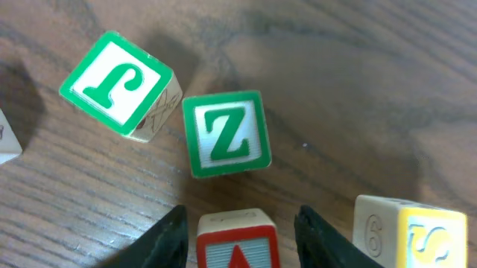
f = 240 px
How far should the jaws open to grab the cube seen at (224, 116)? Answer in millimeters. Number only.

29

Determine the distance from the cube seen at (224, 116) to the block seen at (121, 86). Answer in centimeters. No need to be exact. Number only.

4

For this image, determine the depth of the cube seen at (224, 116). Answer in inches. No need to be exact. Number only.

4

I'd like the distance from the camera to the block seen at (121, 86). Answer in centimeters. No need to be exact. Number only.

9

